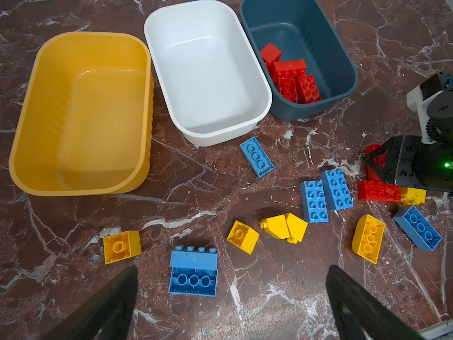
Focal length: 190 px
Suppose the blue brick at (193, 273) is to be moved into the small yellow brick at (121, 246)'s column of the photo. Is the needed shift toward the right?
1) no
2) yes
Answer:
1)
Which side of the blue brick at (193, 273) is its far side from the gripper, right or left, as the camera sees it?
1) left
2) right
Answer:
1)
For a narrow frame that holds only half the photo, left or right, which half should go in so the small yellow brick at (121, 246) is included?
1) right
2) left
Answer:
2)
